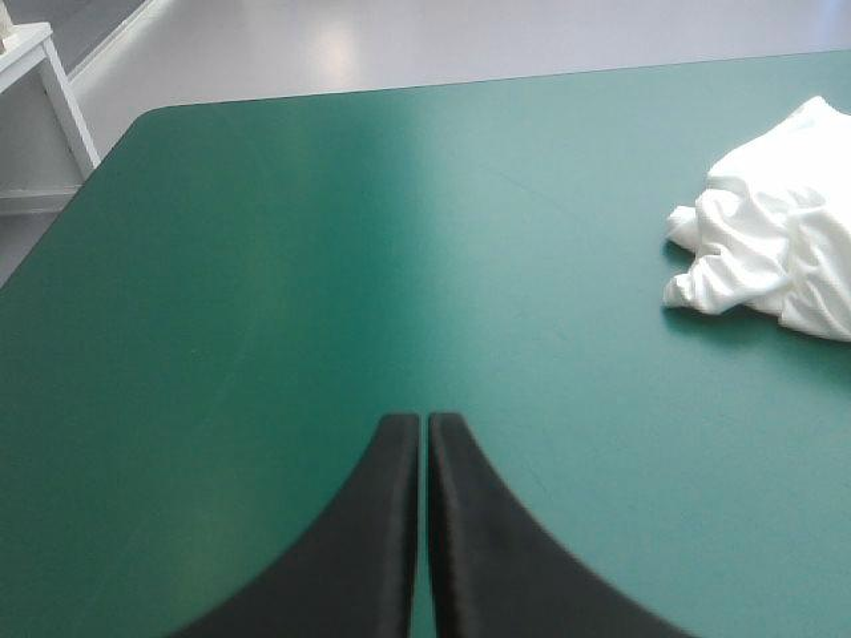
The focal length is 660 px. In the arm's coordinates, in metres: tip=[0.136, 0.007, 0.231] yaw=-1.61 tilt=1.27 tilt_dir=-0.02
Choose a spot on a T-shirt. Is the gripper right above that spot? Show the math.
T-shirt: pixel (771, 259)
Spot straight below the gripper: below the picture
Offset right in the picture ≈ 0.192 m
Offset up in the picture ≈ 0.231 m
Picture right, in the arm's axes = (cos(yaw), sin(yaw)) = (cos(-1.61), sin(-1.61)) = (-0.039, -0.999)
Picture up, in the arm's axes = (-sin(yaw), cos(yaw)) = (0.999, -0.039)
Move = offset right × picture right + offset up × picture up = 0.192 × (-0.039, -0.999) + 0.231 × (0.999, -0.039) = (0.223, -0.201) m
New position = tip + move = (0.136, 0.007) + (0.223, -0.201) = (0.359, -0.194) m
Distance to move = √(0.223² + (-0.201)²) = 0.300 m
Lined up (within 0.02 m)? 0.300 ≥ 0.02, so no
